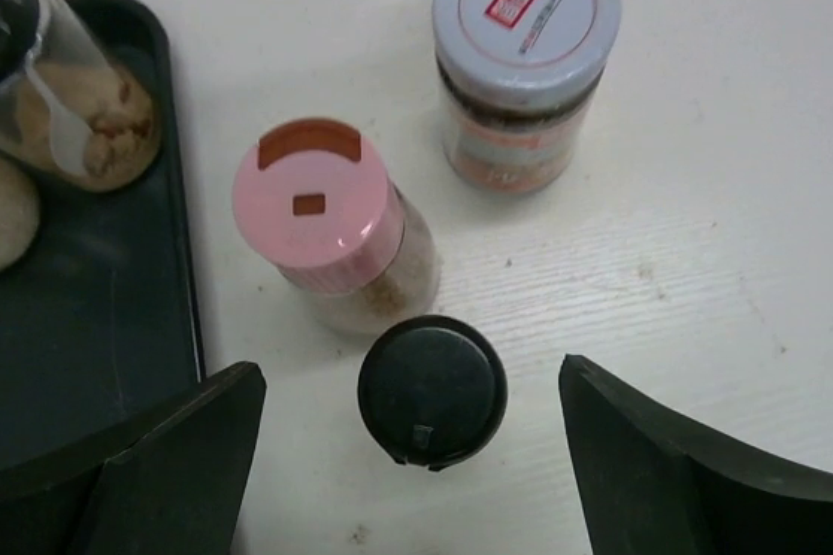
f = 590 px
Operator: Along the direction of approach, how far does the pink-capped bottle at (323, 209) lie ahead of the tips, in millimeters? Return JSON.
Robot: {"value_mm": 47}
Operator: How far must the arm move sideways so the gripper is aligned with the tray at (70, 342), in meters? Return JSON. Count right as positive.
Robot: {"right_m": -0.166}
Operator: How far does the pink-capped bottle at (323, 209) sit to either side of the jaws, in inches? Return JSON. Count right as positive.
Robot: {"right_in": -1.0}
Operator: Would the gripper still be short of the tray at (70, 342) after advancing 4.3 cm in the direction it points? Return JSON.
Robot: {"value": true}
